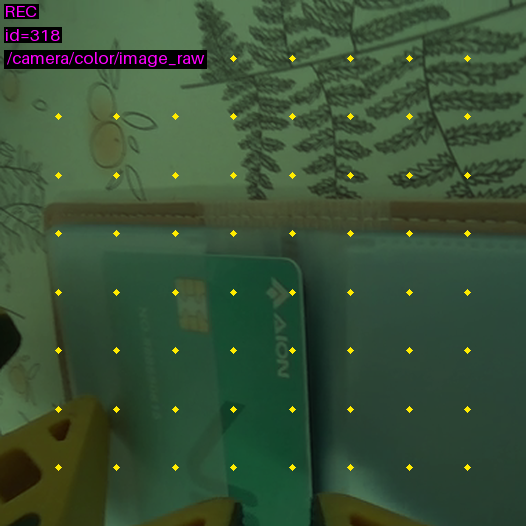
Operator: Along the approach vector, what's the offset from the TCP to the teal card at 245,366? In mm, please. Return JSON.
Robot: {"answer_mm": 23}
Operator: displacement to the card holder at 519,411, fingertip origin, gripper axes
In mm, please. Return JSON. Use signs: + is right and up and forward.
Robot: {"right_mm": 38, "up_mm": 23, "forward_mm": 1}
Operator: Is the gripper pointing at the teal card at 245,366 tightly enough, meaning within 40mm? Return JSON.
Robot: {"answer": true}
